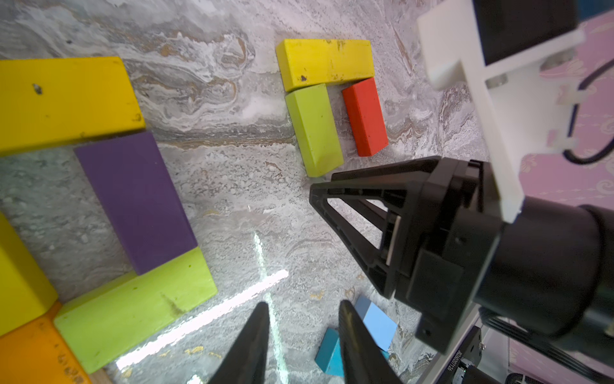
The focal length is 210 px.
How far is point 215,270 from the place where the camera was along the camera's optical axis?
0.457ft

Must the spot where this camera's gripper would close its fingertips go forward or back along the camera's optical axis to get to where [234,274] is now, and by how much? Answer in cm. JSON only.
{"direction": "forward", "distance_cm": 5.1}

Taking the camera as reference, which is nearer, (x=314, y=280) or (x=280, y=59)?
(x=280, y=59)

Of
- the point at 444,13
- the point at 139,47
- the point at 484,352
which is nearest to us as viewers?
the point at 444,13

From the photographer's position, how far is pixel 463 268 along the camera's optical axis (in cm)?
8.1

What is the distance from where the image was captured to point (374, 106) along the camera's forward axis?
0.195 metres

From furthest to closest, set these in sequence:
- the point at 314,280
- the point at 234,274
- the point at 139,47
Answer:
the point at 314,280 > the point at 234,274 > the point at 139,47

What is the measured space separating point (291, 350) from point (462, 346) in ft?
1.250

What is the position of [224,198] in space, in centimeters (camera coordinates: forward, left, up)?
(14.0, 5.1, -0.6)

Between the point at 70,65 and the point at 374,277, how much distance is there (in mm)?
171

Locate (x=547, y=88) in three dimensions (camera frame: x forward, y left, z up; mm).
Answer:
(85, -97, 37)

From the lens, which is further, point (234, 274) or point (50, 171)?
point (234, 274)

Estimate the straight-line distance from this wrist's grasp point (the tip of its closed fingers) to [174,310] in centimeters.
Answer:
7.2

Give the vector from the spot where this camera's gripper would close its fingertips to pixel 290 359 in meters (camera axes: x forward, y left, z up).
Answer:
(0.081, 0.012, -0.081)

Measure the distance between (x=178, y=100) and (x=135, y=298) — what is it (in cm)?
9.9

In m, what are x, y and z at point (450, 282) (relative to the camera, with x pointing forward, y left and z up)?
(0.085, -0.058, -0.035)

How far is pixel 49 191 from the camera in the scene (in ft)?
0.316

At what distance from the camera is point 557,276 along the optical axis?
8.2 cm

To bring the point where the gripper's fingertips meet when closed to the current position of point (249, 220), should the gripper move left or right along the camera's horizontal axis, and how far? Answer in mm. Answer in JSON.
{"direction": "left", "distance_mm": 38}

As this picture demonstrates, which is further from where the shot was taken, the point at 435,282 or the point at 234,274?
the point at 234,274

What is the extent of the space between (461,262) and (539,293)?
3.7 centimetres

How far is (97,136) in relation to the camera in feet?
0.312

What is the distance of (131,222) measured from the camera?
0.102 metres

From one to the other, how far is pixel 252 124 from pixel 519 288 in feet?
0.521

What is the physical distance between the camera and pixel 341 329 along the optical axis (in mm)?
92

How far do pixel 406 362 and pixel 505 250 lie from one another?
27.3 centimetres

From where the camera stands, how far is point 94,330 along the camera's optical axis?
9.6cm
